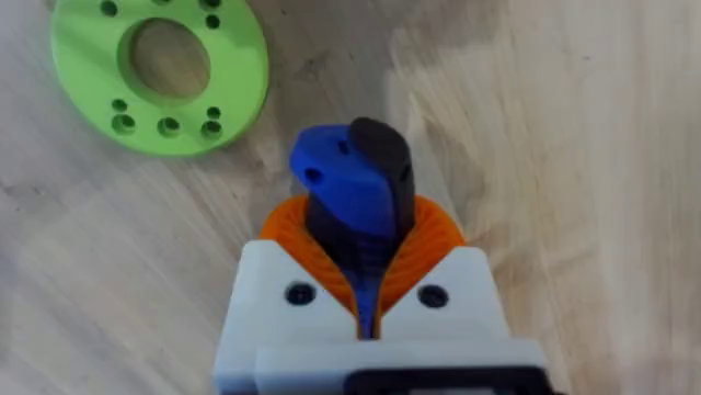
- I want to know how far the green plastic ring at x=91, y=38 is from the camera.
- About 0.166 meters.
